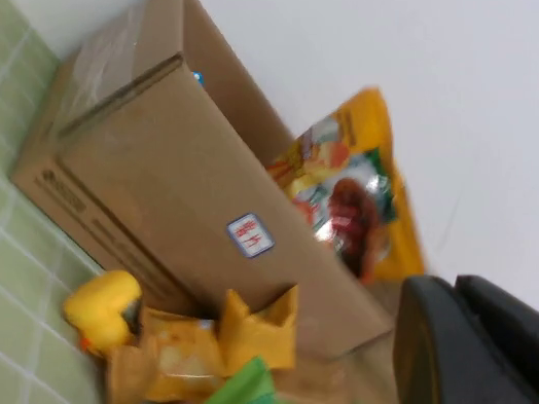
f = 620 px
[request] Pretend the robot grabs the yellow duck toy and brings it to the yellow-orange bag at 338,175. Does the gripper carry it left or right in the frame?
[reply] right
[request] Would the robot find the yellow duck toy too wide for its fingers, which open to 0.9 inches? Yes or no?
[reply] yes
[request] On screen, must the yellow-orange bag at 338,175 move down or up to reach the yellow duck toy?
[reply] down
